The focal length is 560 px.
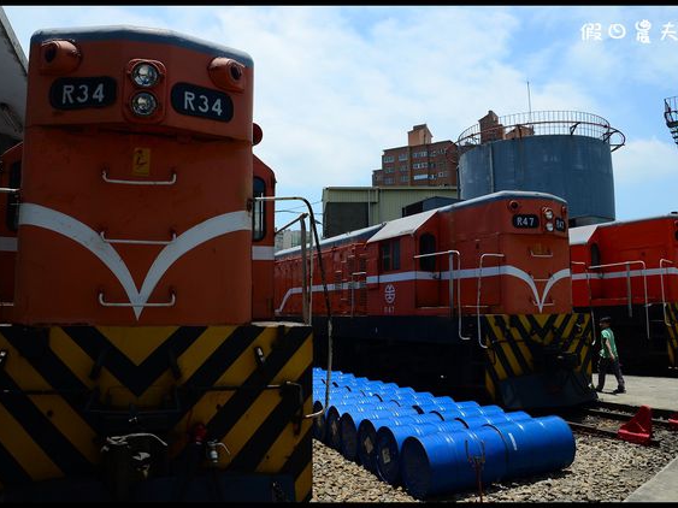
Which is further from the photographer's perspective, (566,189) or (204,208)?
(566,189)

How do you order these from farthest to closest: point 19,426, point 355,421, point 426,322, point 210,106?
point 426,322, point 355,421, point 210,106, point 19,426

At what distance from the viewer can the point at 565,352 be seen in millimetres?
8268

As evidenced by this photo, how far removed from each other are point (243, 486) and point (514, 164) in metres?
23.6

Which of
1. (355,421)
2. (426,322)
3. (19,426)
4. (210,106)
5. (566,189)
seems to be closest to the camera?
(19,426)

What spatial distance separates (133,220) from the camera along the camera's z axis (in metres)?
3.66

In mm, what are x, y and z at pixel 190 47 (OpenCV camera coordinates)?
(-1006, -1402, 3764)

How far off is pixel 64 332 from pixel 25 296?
44 centimetres

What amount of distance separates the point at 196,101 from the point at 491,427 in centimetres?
389

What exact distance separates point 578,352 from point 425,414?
4.02 m

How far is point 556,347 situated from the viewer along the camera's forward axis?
8338 mm

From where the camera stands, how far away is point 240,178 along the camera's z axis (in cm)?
396

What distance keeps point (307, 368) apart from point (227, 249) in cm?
99

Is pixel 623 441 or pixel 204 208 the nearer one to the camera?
pixel 204 208

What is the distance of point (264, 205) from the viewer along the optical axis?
527cm

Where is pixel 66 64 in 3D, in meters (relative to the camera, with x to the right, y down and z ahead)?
(-1.74, -1.21, 3.54)

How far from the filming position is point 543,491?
479 centimetres

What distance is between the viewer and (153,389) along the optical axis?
133 inches

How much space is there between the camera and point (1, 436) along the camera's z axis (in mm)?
3185

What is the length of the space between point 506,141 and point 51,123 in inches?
931

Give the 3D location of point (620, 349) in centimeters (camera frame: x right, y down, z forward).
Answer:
(663, 225, 1309)

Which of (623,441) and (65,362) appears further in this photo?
(623,441)

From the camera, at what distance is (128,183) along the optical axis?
3684mm
